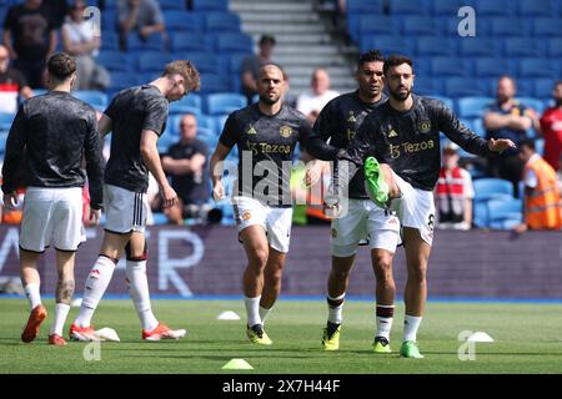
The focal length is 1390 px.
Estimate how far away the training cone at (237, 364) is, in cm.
943.8
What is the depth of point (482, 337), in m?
12.445
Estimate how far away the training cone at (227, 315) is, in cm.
1501.6
